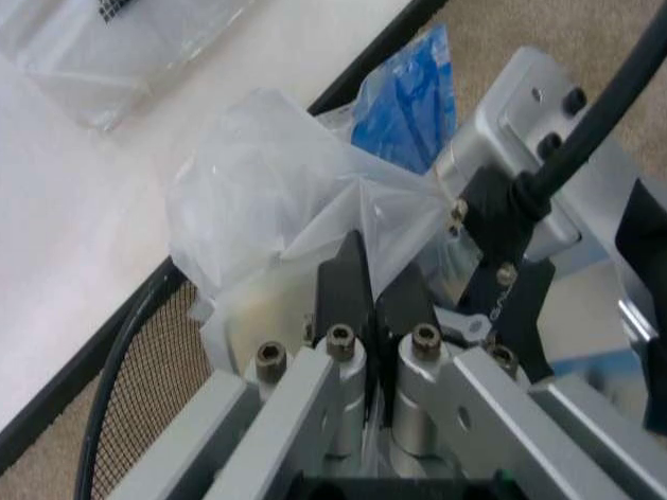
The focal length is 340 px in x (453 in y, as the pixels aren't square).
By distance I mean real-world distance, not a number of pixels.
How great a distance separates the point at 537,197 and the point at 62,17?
0.314m

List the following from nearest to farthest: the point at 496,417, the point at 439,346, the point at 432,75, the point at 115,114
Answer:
the point at 496,417 < the point at 439,346 < the point at 432,75 < the point at 115,114

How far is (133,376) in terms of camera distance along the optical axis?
495 millimetres

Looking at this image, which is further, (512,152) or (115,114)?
(115,114)

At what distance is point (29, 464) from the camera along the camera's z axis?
1.609ft

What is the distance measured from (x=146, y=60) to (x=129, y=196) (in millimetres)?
137

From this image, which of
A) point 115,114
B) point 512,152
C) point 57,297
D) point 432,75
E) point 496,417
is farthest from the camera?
point 57,297

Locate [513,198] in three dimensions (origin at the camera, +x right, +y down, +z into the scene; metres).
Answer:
(0.056, -0.012, 0.108)

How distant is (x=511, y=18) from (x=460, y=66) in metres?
0.105

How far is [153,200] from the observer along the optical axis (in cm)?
41.2

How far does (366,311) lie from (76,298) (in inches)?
17.82

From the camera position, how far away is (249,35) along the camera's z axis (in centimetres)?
37.7

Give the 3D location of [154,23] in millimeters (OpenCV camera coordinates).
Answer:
(-152, -144, 290)

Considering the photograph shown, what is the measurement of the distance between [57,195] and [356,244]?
0.352m

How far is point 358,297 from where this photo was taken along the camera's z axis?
0.347 ft

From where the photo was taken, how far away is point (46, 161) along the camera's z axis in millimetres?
313

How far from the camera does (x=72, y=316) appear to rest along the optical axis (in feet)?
1.400

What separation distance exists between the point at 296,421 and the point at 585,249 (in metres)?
0.102

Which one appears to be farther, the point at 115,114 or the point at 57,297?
the point at 57,297

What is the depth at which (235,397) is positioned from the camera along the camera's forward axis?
73mm

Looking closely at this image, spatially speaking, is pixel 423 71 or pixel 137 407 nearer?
pixel 423 71

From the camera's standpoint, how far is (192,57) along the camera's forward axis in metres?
0.347

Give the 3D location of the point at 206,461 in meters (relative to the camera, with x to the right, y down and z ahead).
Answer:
(-0.024, 0.030, 0.065)
